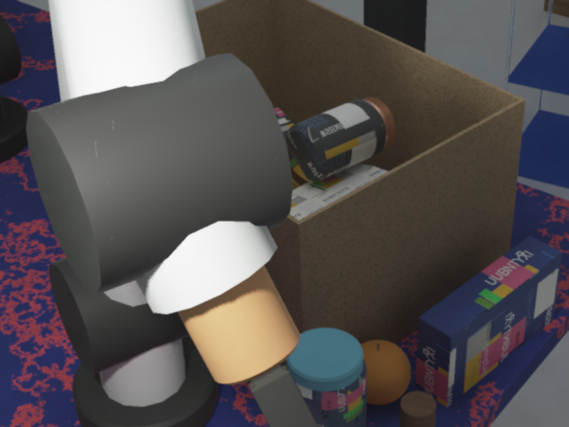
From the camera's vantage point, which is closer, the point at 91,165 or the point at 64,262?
the point at 91,165

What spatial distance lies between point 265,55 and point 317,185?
0.272 metres

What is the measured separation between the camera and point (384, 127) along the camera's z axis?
1.187 m

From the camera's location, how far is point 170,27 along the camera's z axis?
615 mm

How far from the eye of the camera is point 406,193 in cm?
102.1

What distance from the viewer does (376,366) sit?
1.026m

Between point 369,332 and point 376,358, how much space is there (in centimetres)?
5.7

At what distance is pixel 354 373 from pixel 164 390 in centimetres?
22.0

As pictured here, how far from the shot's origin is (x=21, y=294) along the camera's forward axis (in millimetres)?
1219

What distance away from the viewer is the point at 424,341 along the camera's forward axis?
3.383 feet

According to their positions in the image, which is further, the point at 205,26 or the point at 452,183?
the point at 205,26

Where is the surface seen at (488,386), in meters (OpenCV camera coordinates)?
(0.202, 0.171, 1.073)

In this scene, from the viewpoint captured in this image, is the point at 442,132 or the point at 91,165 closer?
the point at 91,165

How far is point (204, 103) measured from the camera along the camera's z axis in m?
0.582

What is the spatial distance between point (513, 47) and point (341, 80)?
80.70 inches

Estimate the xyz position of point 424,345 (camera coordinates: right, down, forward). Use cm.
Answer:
(13.3, 12.6, 103.4)

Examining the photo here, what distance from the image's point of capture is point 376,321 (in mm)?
1083
